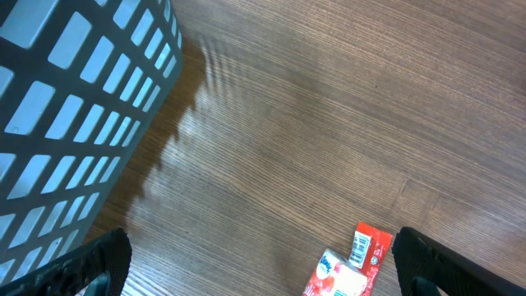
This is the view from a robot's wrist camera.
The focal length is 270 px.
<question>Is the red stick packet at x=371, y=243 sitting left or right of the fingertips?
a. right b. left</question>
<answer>a.</answer>
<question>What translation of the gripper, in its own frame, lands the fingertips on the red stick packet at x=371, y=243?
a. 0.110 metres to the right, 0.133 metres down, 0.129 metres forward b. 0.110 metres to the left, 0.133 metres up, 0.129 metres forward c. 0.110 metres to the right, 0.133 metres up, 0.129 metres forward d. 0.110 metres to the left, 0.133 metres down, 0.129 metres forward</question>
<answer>a.</answer>
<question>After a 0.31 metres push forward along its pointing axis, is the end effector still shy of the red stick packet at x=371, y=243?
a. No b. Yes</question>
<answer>a.</answer>
